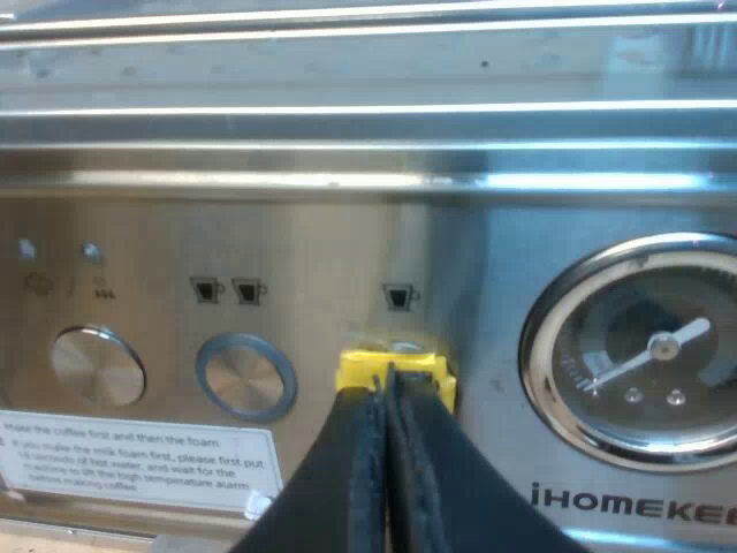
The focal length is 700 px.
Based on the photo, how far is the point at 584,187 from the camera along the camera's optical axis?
0.162m

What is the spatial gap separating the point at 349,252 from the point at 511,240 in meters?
0.040

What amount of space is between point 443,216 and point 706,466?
0.094 meters

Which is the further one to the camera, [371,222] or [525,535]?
[371,222]

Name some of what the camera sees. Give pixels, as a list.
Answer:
- pressure gauge (645, 351)
- yellow button (355, 375)

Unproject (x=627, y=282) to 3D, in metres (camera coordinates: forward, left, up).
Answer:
(0.167, -0.059, 0.001)

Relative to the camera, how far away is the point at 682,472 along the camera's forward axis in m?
0.185

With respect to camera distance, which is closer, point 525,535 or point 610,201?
point 525,535

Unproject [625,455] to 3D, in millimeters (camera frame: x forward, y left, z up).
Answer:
(187, -65, -44)

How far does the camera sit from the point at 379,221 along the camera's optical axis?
0.172 m

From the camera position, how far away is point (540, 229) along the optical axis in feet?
0.546

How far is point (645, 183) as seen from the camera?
0.527 ft

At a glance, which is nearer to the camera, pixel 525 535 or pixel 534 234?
pixel 525 535

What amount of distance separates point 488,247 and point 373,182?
0.032m

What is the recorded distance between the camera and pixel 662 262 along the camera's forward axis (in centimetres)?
16.4

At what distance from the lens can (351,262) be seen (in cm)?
17.7

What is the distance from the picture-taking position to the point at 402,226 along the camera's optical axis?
172 millimetres

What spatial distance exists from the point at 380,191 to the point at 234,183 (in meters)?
0.037
